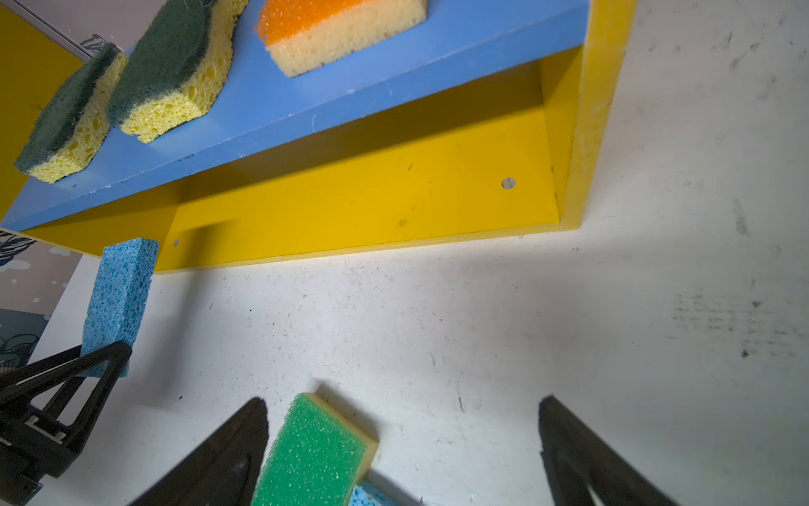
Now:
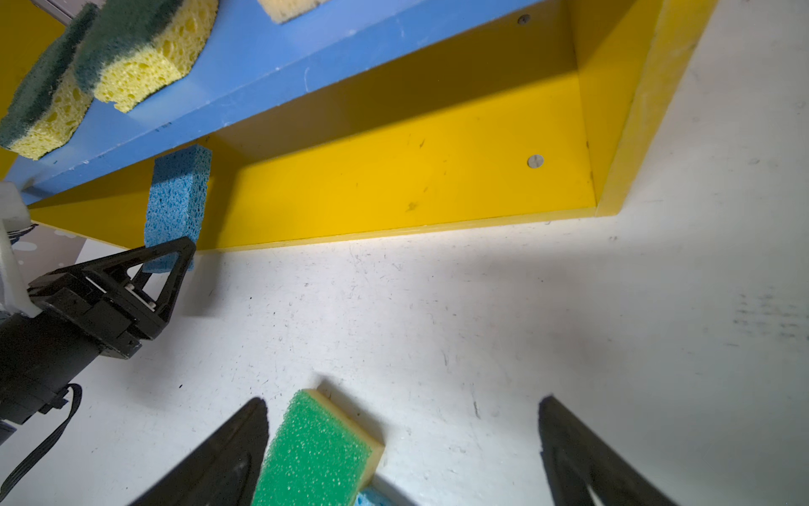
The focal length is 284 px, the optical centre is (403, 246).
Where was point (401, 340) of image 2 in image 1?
[393, 344]
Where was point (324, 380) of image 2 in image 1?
[321, 384]
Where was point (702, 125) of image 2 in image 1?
[646, 152]
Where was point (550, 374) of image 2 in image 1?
[526, 369]
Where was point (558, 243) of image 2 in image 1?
[529, 254]
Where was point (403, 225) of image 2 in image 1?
[393, 240]
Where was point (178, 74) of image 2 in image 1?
[199, 112]
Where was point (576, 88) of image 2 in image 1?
[542, 120]
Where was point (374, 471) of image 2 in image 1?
[370, 466]
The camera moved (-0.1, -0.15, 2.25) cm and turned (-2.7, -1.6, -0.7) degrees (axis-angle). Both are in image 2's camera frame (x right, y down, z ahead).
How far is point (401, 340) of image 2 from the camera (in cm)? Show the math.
In image 1: (393, 344)
Lens distortion: small
Without the rotation = (393, 344) rotated by (2.7, 1.6, 0.7) degrees = (400, 329)
Disparity in y = 329 − 340 = -11 px
Pixels from centre = 329 − 246 = 83 px
Depth = (focal length × move down − pixels from centre × move ahead) ÷ disparity = (284 × (-0.15) − 83 × 2.25) ÷ (-11) = (-42.6 − 186.75) ÷ (-11) = -229.35 ÷ (-11) = 20.8 cm
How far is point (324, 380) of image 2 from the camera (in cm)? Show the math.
In image 1: (321, 384)
Lens distortion: small, but non-square pixels can throw off triangulation
Depth by eye ≈ 21.8 cm
